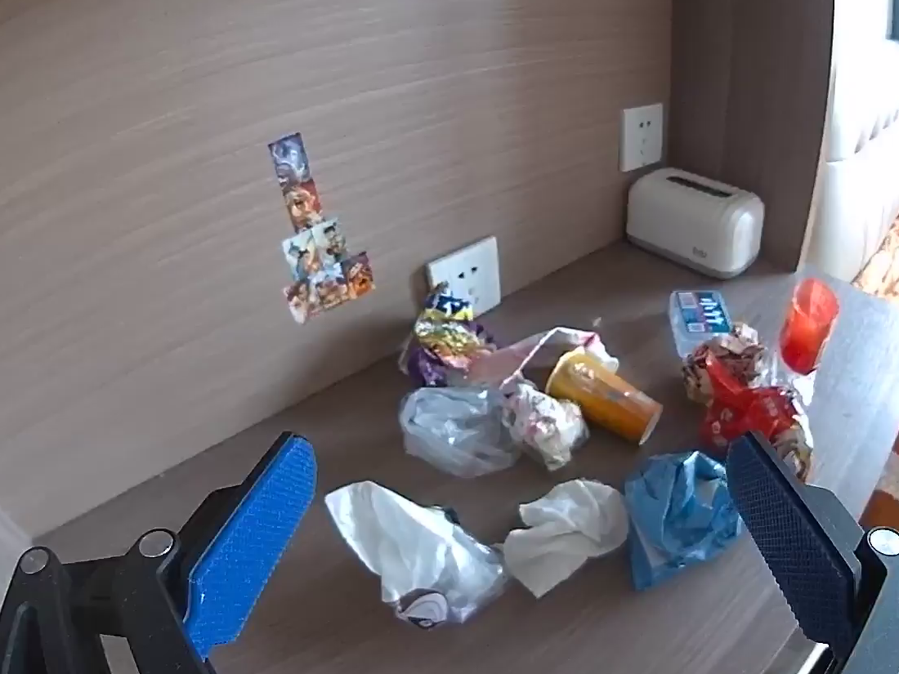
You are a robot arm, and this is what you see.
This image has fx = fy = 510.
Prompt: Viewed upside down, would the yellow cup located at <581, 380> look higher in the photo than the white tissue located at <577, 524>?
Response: no

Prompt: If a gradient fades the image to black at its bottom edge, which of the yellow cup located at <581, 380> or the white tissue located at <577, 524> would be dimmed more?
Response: the white tissue

